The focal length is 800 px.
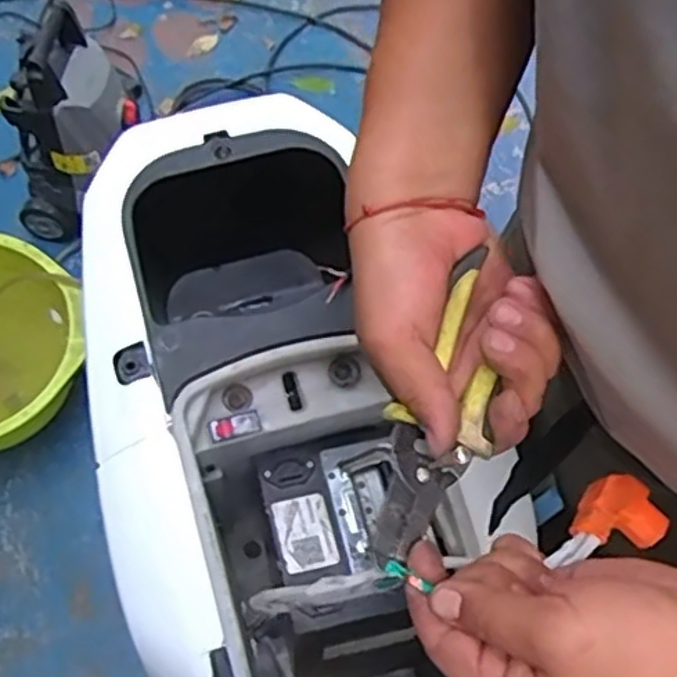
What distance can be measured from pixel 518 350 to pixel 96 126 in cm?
112.9

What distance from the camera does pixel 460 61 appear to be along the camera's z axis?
1.355 feet

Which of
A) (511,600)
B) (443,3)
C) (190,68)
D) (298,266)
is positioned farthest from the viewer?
(190,68)

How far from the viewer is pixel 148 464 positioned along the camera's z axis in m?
0.70

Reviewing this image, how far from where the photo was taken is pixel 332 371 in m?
0.71

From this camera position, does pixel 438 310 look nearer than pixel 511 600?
No

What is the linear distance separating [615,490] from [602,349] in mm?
97

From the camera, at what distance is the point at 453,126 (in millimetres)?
420

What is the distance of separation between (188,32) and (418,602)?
1637 mm

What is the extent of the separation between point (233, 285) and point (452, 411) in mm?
544

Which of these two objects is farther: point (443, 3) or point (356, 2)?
point (356, 2)

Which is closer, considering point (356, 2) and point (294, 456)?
point (294, 456)

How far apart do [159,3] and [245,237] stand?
1.17 m

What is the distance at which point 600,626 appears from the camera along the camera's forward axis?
1.054ft

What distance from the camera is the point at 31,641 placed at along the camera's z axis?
118.4 centimetres

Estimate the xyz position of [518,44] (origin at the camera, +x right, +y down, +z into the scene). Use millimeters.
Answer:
(90, -147, 424)

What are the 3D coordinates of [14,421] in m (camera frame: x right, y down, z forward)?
(-0.496, 0.127, 1.182)

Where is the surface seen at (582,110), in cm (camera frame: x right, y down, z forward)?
(9.6, -8.9, 33.1)

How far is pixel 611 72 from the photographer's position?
30.5cm

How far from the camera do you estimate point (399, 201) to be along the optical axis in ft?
1.38

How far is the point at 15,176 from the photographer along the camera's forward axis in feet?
5.19

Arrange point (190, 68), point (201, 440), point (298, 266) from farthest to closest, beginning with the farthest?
point (190, 68)
point (298, 266)
point (201, 440)

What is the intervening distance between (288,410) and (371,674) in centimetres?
37.7
